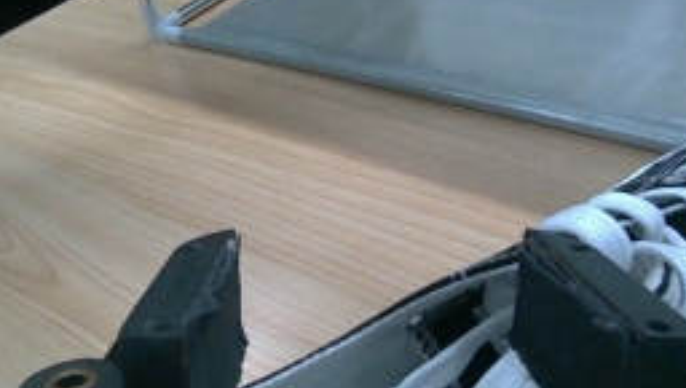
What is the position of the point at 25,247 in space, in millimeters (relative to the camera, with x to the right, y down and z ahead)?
(-156, 26, 280)

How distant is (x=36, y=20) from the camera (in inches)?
19.99

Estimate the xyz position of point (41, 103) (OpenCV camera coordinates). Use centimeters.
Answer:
(-20.3, -6.1, 39.2)

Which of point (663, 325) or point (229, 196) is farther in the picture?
point (229, 196)

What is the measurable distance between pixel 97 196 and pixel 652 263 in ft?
0.885

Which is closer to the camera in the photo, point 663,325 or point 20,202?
point 663,325

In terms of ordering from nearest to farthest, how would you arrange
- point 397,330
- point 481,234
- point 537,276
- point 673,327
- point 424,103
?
point 673,327
point 537,276
point 397,330
point 481,234
point 424,103

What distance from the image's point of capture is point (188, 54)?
0.414m

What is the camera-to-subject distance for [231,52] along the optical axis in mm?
403

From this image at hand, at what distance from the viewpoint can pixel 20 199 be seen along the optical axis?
0.311 m

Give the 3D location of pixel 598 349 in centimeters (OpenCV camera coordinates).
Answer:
(3.3, 2.0, 7.5)

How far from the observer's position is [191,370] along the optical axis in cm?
7.0

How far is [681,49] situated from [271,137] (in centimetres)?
22.7

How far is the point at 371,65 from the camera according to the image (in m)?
0.356

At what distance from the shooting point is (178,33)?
1.396ft

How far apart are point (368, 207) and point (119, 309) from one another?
11.7cm

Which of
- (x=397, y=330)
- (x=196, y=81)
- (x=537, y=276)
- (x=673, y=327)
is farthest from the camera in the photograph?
(x=196, y=81)

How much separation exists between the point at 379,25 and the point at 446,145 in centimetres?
13.9

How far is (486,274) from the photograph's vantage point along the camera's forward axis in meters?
0.130

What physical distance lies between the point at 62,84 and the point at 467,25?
27.7cm

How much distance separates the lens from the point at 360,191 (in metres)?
0.276

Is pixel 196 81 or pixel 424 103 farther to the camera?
pixel 196 81

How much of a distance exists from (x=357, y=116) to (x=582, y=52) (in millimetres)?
132
